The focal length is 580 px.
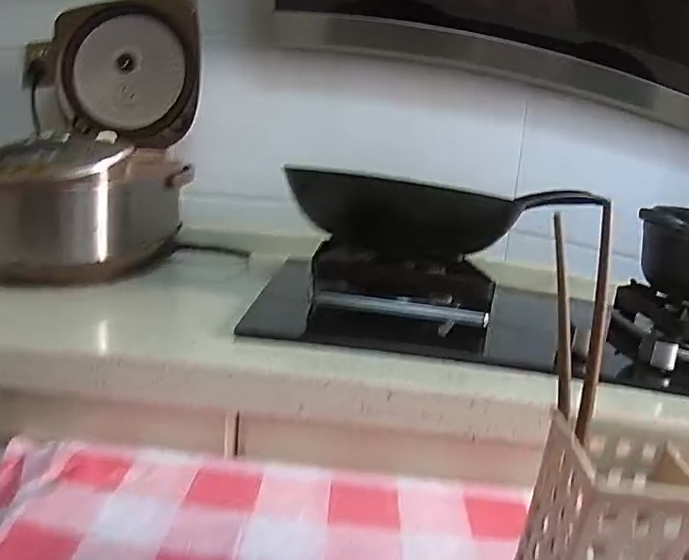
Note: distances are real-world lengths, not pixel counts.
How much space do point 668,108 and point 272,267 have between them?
73.7 cm

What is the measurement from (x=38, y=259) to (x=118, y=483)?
1.163 feet

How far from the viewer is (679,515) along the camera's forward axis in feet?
0.682

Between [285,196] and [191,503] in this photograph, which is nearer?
[191,503]

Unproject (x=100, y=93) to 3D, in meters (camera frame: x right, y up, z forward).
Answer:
(-0.398, 0.333, 0.895)

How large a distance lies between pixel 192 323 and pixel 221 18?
658 millimetres

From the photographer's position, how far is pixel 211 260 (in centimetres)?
90.7

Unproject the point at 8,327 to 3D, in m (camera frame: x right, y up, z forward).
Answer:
(-0.329, -0.031, 0.506)

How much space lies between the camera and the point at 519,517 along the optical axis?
17.15 inches

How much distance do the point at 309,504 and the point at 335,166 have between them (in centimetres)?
69.2

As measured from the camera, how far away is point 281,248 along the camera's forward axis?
101.2 cm

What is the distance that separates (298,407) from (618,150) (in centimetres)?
84.7

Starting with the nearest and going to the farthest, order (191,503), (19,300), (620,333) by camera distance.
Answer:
(191,503) < (19,300) < (620,333)

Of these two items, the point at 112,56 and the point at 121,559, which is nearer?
the point at 121,559

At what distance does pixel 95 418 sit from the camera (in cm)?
47.2

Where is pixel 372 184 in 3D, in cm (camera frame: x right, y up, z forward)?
(3.0, 10.3, 62.0)

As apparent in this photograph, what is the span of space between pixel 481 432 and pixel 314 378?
0.464 feet

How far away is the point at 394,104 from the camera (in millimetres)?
986

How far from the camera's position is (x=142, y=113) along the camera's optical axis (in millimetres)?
908

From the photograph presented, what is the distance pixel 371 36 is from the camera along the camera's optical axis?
2.884ft

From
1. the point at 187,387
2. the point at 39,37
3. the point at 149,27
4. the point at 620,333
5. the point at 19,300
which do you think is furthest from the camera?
the point at 39,37

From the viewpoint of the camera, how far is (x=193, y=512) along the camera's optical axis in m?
0.395

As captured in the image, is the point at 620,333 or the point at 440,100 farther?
the point at 440,100
